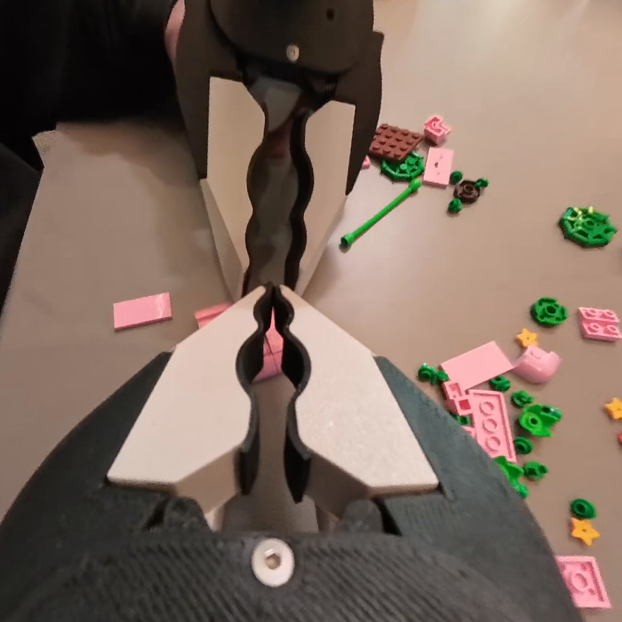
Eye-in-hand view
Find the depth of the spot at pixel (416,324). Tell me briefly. The distance between the lens and the spot at pixel (416,324) is 0.199 metres.
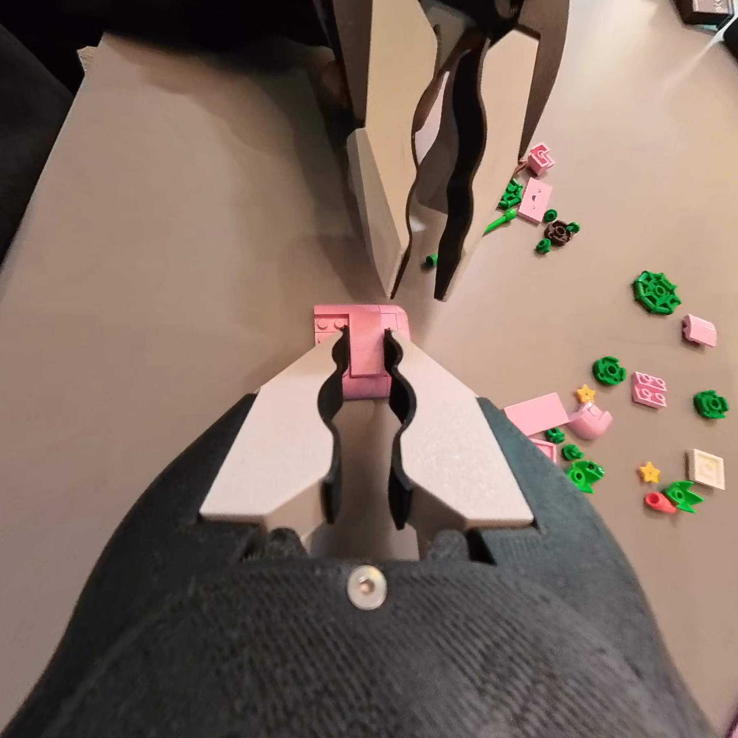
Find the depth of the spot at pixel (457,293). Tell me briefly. The distance between the lens and the spot at pixel (457,293) is 0.183 metres.
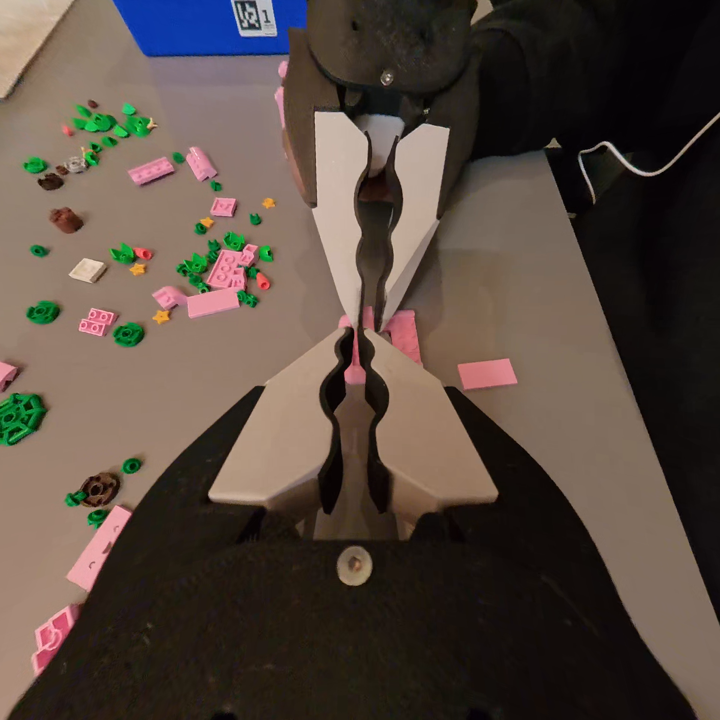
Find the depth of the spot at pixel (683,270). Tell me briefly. The distance between the lens and the spot at pixel (683,270) is 0.161 metres.
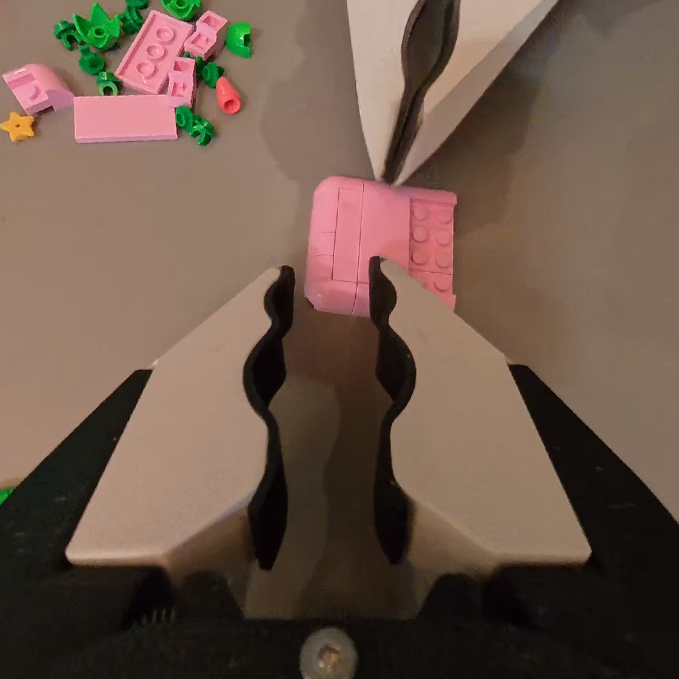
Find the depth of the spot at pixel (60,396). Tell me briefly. The distance between the lens and the spot at pixel (60,396) is 0.141 metres.
